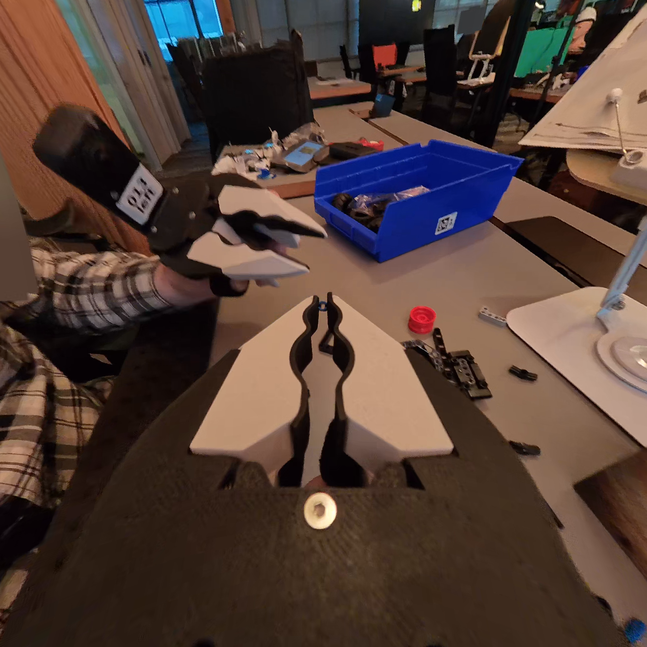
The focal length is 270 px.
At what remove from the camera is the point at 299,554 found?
0.04 meters

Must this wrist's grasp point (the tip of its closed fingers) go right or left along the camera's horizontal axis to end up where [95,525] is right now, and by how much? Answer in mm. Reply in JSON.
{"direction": "left", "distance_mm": 43}

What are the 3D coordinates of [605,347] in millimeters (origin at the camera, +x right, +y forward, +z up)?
(302, 290, -26)

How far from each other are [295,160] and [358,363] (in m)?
0.77

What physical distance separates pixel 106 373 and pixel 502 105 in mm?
1260

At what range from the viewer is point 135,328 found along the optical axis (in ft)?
1.61

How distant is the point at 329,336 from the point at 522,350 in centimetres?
22.1

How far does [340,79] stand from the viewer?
1864 mm

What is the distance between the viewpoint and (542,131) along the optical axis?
0.29 meters

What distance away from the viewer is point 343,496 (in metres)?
0.05

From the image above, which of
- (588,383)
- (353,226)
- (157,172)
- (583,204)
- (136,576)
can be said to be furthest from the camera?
(157,172)

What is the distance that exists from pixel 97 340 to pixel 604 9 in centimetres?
626.7

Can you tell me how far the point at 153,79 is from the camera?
4014 millimetres

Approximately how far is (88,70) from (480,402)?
2.806 feet

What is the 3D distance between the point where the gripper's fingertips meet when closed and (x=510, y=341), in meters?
0.28

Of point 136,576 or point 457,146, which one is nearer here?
point 136,576

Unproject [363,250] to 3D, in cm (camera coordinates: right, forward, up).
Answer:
(7.1, 48.2, 12.9)

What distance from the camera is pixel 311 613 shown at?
0.127 ft

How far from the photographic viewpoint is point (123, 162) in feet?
0.65

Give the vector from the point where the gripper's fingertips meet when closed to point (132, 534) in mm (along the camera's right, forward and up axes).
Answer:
(-35, -103, -53)

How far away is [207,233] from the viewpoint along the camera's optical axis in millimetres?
216

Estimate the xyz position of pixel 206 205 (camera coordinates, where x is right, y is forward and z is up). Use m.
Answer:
(-0.096, 0.222, 0.097)

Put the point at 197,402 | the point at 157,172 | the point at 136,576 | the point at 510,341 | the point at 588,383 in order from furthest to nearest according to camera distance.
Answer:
the point at 157,172, the point at 510,341, the point at 588,383, the point at 197,402, the point at 136,576

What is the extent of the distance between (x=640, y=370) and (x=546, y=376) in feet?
0.27

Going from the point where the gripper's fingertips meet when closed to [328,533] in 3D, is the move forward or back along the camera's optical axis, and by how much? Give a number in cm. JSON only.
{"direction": "back", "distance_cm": 10.6}

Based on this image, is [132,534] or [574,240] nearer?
[132,534]

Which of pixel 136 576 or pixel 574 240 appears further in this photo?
pixel 574 240
